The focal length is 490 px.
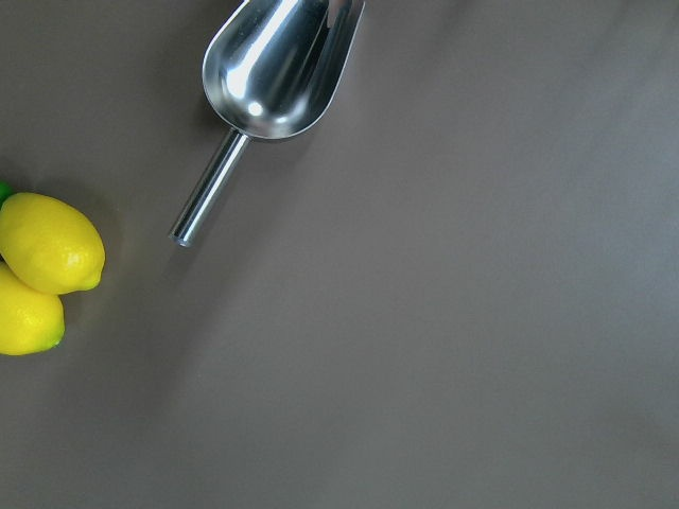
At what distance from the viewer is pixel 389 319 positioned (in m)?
0.424

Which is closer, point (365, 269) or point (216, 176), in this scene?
point (216, 176)

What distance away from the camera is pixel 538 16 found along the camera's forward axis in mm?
390

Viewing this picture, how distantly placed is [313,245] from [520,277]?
0.583ft

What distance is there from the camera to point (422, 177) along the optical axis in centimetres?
40.8

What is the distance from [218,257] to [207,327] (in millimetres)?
63

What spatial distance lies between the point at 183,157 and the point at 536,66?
11.74 inches

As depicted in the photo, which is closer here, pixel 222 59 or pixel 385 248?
pixel 222 59

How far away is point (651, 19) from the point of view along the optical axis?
1.274 ft

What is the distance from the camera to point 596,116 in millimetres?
398

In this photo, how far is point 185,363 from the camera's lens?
43.3 centimetres

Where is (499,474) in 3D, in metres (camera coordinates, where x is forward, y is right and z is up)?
(0.439, 0.142, -0.199)

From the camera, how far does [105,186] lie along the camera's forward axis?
0.415 meters

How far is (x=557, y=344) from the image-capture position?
42.3 cm

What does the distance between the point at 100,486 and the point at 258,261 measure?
258 millimetres

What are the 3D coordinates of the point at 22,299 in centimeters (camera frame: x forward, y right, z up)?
(38.1, -24.8, -3.6)

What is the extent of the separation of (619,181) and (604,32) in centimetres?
12.0

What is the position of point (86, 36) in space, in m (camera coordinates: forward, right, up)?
(0.400, -0.208, 0.177)

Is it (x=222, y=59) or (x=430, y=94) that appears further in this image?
(x=430, y=94)

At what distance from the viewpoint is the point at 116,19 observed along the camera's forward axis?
39.8 cm

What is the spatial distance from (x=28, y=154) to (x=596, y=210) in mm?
479
